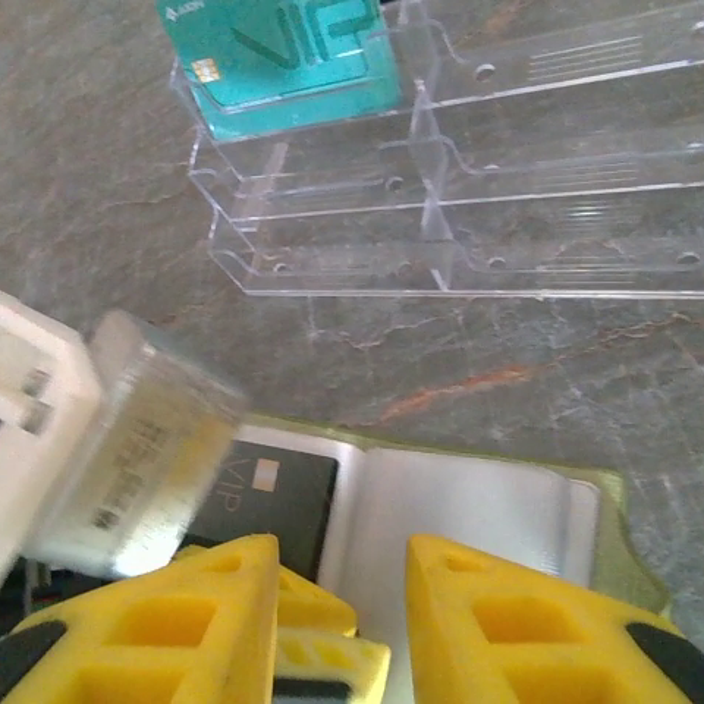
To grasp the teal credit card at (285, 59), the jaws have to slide left.
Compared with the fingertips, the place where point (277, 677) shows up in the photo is lower.
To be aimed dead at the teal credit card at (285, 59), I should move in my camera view up.
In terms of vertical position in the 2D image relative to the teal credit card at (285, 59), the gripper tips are further down.
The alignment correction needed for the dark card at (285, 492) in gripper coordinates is 2.0 cm to the left and 6.3 cm down.
